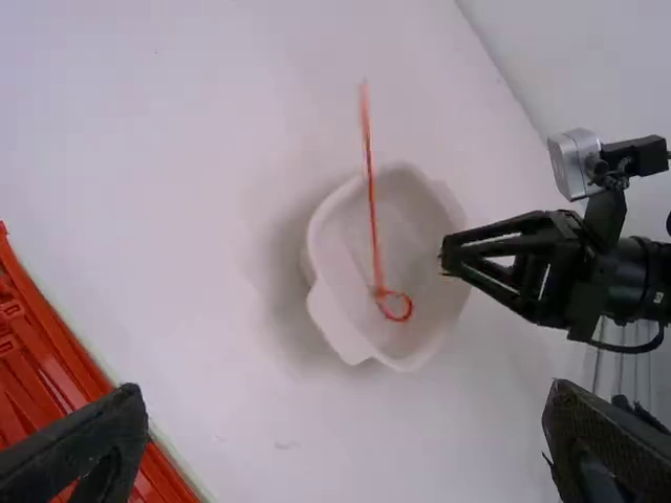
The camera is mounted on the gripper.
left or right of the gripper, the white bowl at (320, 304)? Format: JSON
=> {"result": "left"}
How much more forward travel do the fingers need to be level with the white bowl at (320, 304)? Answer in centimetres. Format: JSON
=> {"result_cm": 15.5}
